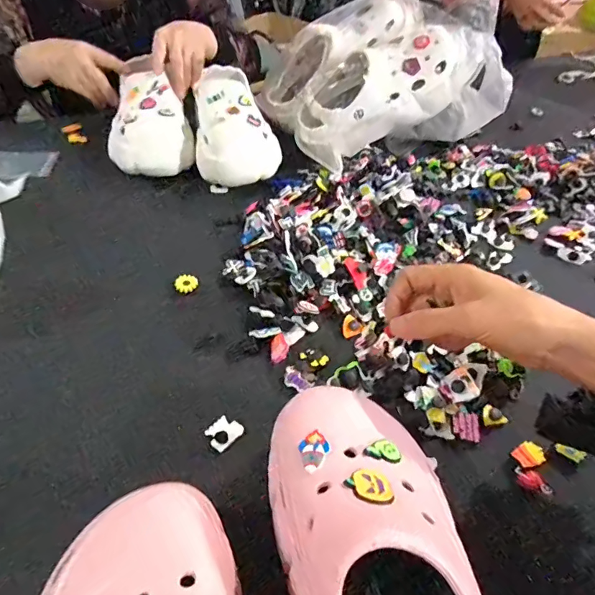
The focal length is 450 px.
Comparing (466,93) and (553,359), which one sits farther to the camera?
(466,93)

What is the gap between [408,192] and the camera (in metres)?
0.630

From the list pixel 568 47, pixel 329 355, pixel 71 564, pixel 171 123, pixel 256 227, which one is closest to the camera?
pixel 71 564

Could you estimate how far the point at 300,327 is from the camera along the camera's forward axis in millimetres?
461

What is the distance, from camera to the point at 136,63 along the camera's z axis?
0.706 meters

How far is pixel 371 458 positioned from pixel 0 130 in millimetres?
873

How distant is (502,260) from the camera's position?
55.5 cm

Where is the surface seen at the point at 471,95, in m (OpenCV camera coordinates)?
(0.265, -0.308, 0.682)

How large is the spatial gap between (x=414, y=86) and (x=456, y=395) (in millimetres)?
469

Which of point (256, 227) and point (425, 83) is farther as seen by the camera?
point (425, 83)

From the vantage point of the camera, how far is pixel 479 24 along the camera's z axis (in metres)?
0.730

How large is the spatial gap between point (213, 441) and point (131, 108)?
20.40 inches

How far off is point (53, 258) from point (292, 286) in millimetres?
285

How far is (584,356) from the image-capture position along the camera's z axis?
0.936 ft

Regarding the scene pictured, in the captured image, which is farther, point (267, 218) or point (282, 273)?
point (267, 218)

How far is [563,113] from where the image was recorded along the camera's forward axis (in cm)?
109.3

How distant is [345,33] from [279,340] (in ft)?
1.710

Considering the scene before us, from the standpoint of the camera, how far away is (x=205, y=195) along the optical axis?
0.638 meters

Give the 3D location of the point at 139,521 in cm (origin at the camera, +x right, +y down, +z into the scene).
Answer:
(-9.1, 12.8, 25.6)

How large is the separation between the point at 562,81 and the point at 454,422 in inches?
42.29

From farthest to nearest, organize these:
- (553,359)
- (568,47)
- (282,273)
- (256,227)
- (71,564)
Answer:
(568,47) > (256,227) > (282,273) > (553,359) > (71,564)

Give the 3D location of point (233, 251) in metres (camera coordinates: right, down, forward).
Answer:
(-0.076, -0.055, 0.536)

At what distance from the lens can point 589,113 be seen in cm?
105.3
